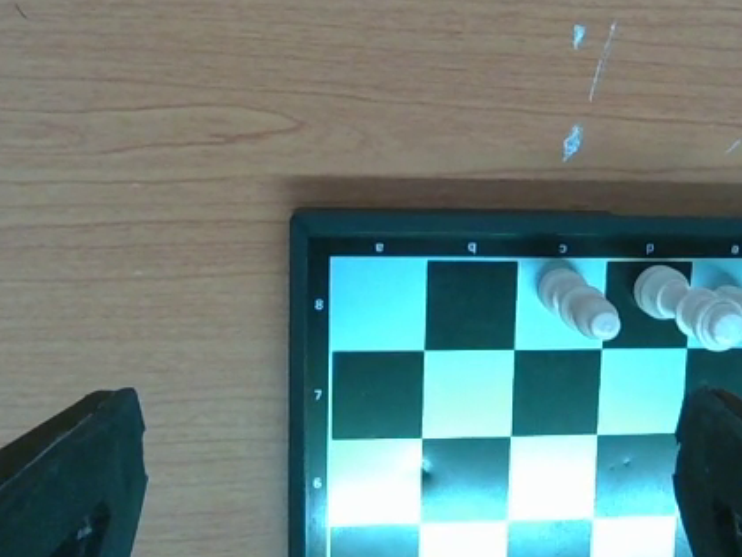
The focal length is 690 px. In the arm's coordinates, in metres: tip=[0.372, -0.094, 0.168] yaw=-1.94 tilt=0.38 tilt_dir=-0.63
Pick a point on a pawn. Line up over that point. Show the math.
Pawn: pixel (705, 313)
Going straight down, the gripper lands at: (370, 259)
Offset right in the picture ~ 0.095 m
Offset up in the picture ~ -0.010 m
Picture right, in the arm's axes = (cos(yaw), sin(yaw)) = (cos(-1.94), sin(-1.94)) = (-0.361, -0.933)
Picture up, in the arm's axes = (-sin(yaw), cos(yaw)) = (0.933, -0.361)
Move = offset right * picture right + offset up * picture up = 0.095 * (-0.361, -0.933) + (-0.010) * (0.933, -0.361) = (-0.044, -0.085) m
New position = tip + move = (0.372, -0.094) + (-0.044, -0.085) = (0.328, -0.179) m
Length of the move = sqrt((-0.044)**2 + (-0.085)**2) = 0.096 m
Lined up already (within 0.02 m)? 0.096 >= 0.02, so no
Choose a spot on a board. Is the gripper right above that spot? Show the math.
Board: pixel (481, 450)
Going straight down, the gripper lands at: (370, 259)
Offset right in the picture ~ 0.038 m
Offset up in the picture ~ -0.069 m
Picture right, in the arm's axes = (cos(yaw), sin(yaw)) = (cos(-1.94), sin(-1.94)) = (-0.361, -0.933)
Picture up, in the arm's axes = (-sin(yaw), cos(yaw)) = (0.933, -0.361)
Move = offset right * picture right + offset up * picture up = 0.038 * (-0.361, -0.933) + (-0.069) * (0.933, -0.361) = (-0.078, -0.011) m
New position = tip + move = (0.372, -0.094) + (-0.078, -0.011) = (0.294, -0.105) m
Length of the move = sqrt((-0.078)**2 + (-0.011)**2) = 0.079 m
Lined up (within 0.02 m)? 0.079 >= 0.02, so no
